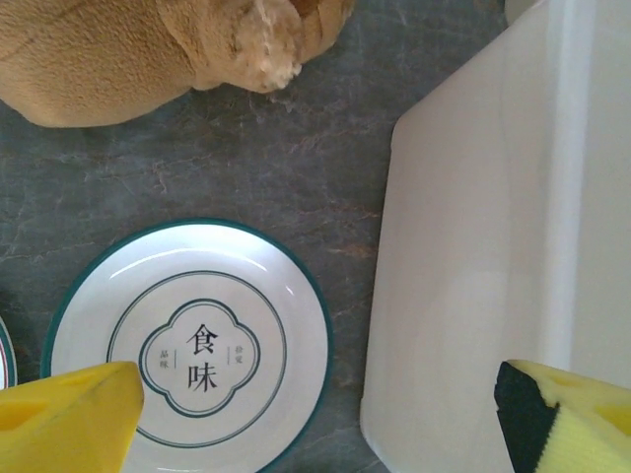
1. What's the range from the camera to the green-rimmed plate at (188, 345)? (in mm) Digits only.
259
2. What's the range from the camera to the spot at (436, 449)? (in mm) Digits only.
206
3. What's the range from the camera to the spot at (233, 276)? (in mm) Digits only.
270
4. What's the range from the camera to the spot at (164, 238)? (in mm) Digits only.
249
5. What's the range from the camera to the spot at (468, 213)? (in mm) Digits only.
205
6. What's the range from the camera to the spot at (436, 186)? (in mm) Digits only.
241
